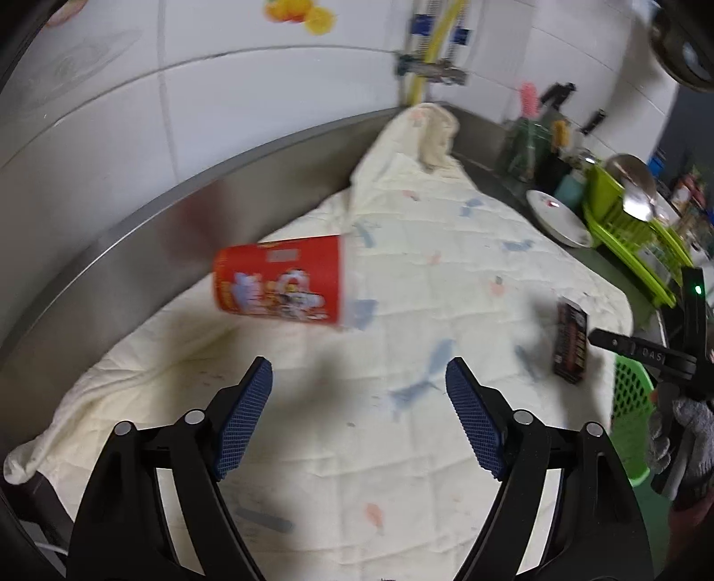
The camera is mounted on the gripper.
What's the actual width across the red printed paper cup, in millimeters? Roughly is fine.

61 mm

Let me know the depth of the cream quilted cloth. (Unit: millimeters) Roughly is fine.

309 mm

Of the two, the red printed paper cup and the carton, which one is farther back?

the carton

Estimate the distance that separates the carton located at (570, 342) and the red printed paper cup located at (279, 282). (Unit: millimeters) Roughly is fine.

331 mm

